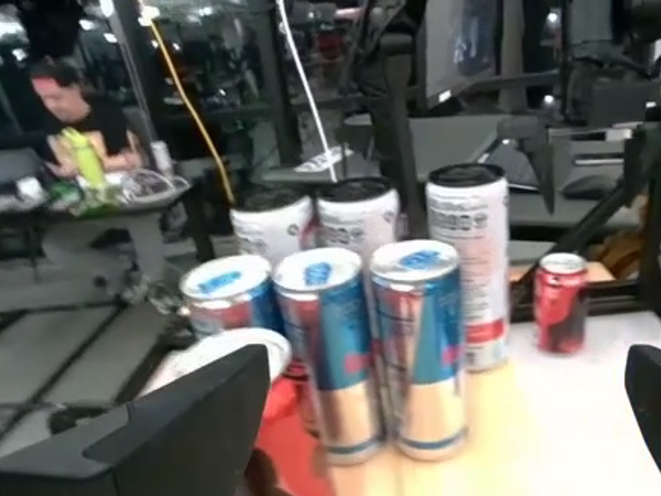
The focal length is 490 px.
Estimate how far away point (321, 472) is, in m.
0.250
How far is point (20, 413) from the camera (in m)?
2.008
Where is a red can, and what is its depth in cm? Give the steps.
Location: (561, 303)
Endpoints: (560, 253), (560, 352)
Span in the image = 352 - 253 = 99 px
Physical span ≈ 12.6 cm
Distance = focal length × physical span / span in the image = 490 × 12.6 / 99 = 62.4 cm
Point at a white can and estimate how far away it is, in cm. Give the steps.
Location: (274, 225)
Endpoints: (233, 227), (315, 227)
Span in the image = 315 - 233 = 82 px
Physical span ≈ 5.5 cm
Distance = focal length × physical span / span in the image = 490 × 5.5 / 82 = 32.9 cm
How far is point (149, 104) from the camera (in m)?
2.962
